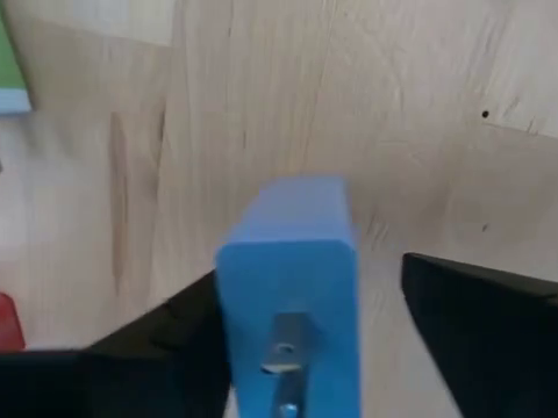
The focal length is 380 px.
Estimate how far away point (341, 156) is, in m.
0.119
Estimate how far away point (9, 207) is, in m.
0.136
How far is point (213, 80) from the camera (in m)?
0.116
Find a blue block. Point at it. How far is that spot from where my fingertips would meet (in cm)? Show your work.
Where the fingertips would meet: pixel (331, 270), depth ≈ 10.9 cm
Blue block: pixel (287, 253), depth ≈ 6.7 cm
Forward = object depth - fingertip depth = 6.7 - 10.9 = -4.2 cm
Right of the fingertips ≈ -1.2 cm
Down from the fingertips ≈ -1.0 cm
Straight-line distance = √(forward² + right² + down²) = √((-4.2)² + (-1.2)² + (-1.0)²) = 4.5 cm
